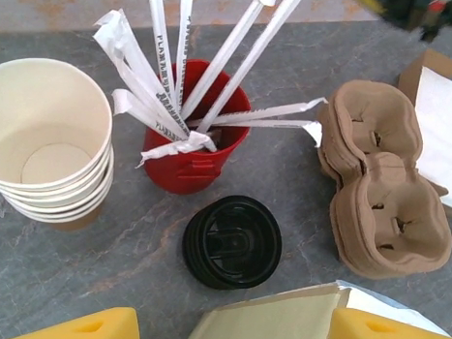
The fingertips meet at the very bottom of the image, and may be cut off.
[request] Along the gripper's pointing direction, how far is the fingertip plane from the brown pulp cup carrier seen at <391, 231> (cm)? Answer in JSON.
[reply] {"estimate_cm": 29.1}
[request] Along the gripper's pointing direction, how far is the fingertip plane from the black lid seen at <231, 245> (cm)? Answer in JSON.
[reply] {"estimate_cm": 24.6}
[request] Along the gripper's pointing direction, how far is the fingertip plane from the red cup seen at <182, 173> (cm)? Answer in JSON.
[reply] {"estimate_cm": 26.0}
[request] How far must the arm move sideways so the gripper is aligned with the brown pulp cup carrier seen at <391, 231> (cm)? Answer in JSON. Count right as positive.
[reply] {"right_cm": 17.6}
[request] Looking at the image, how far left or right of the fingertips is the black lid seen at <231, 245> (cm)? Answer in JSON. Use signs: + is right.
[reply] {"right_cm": -0.2}
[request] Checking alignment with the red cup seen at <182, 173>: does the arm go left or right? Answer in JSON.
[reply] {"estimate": "left"}
